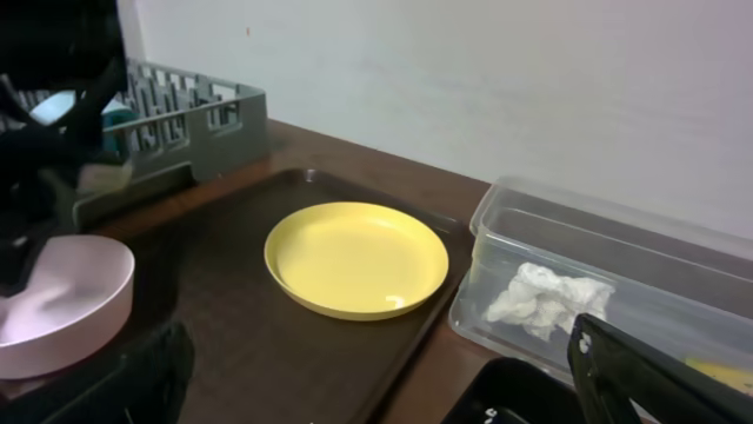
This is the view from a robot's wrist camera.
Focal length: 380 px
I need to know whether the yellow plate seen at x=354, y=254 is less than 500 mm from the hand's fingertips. Yes
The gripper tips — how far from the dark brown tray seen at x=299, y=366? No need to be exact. 214 mm
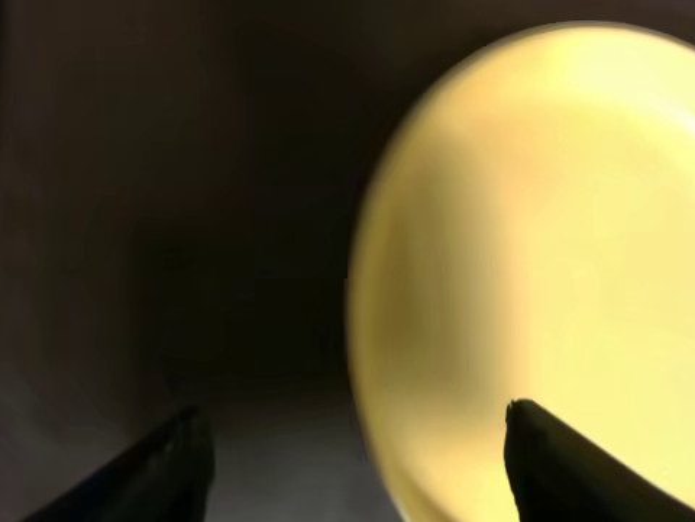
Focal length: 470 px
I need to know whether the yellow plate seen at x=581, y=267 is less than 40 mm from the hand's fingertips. No
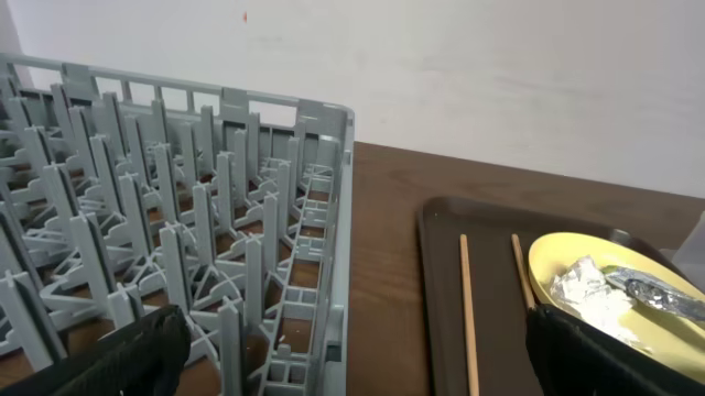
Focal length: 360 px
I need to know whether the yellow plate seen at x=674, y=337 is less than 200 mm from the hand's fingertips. No
